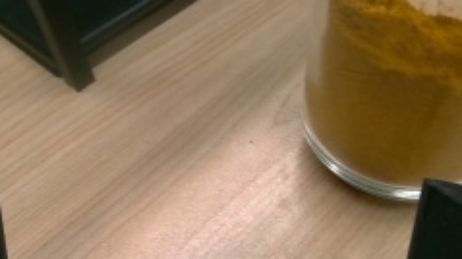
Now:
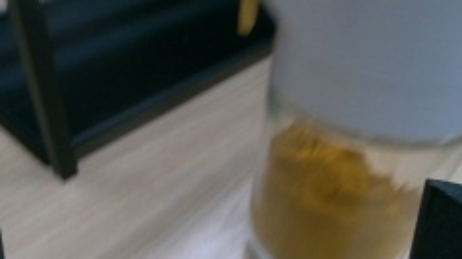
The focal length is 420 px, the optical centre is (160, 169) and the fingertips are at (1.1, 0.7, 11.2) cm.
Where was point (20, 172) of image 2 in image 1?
[29, 86]
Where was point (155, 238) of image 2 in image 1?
[186, 147]
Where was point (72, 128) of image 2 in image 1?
[81, 30]
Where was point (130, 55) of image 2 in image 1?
out of view
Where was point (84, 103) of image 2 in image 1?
[94, 1]
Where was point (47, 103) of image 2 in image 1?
[43, 10]
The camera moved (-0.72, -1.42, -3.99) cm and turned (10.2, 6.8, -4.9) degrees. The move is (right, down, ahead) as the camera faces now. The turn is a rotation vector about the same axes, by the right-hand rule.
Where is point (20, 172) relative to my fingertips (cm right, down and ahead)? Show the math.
In image 1: (29, 86)
Lens distortion: small
Corrected for the turn = (29, 86) rotated by (-10.2, -6.8, 4.9) degrees = (-20, 147)
Parallax in x = -20 - 20 = -40 px
Pixels from centre = -20 - 160 = -180 px
Depth = (focal length × move right - pixels from centre × move ahead) / parallax = (420 × (-0.72) - (-180) × (-3.99)) / (-40) = (-302.4 - 718.2) / (-40) = -1020.6 / (-40) = 25.5 cm
Right of the camera = (x - centre x) × depth / focal length = (20 - 160) × 25.5 / 420 = -8.5 cm
Down from the camera = (y - centre y) × depth / focal length = (172 - 169) × 25.5 / 420 = 0.2 cm
From the fingertips = (right, down, depth) - fingertips = (-8.5, 0.2, 25.5) - (1.1, 0.7, 11.2) = (-9.6, -0.5, 14.3) cm
Between the fingers? no
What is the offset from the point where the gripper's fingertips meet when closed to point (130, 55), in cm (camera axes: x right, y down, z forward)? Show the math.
In image 1: out of view, so can't triangulate
Estimated depth ≈ 35.5 cm
Right of the camera = (x - centre x) × depth / focal length = (130 - 160) × 35.5 / 420 = -2.5 cm
Down from the camera = (y - centre y) × depth / focal length = (55 - 169) × 35.5 / 420 = -9.6 cm
From the fingertips = (right, down, depth) - fingertips = (-2.5, -9.6, 35.5) - (1.1, 0.7, 11.2) = (-3.6, -10.3, 24.3) cm
Between the fingers? no
